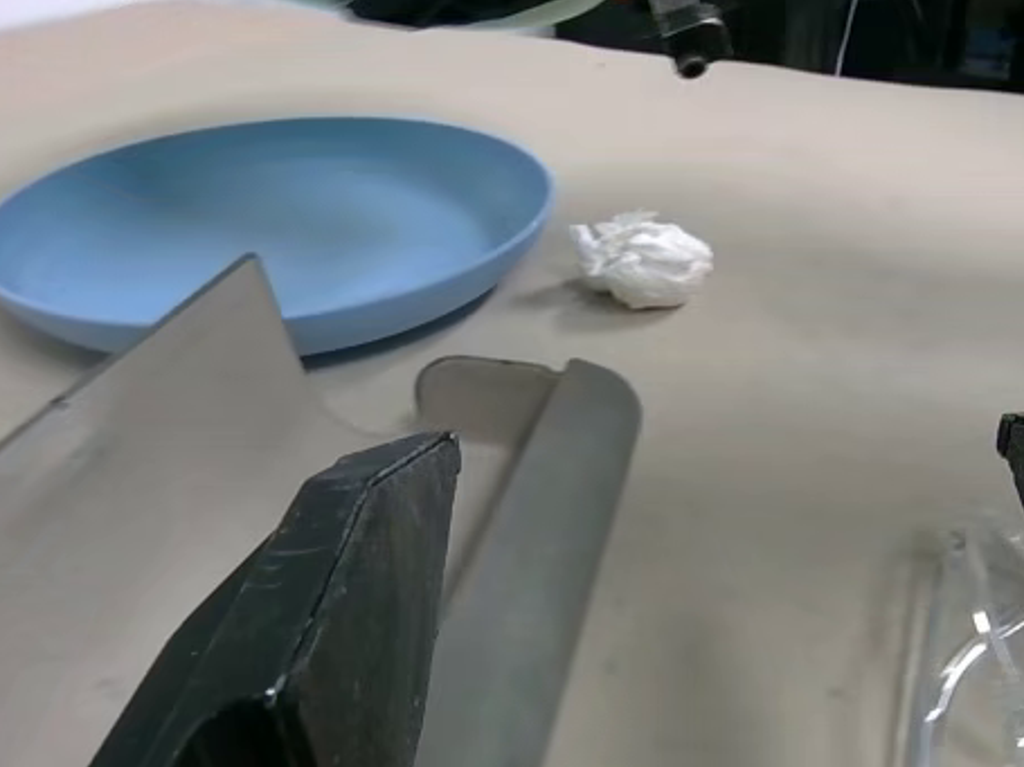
Which one's further back, the white tissue at x=638, y=259 or the light blue plate at x=379, y=221?
Answer: light blue plate
With the gripper opened to 100mm, will the white tissue at x=638, y=259 fit between the fingers? True or false?
Answer: True.
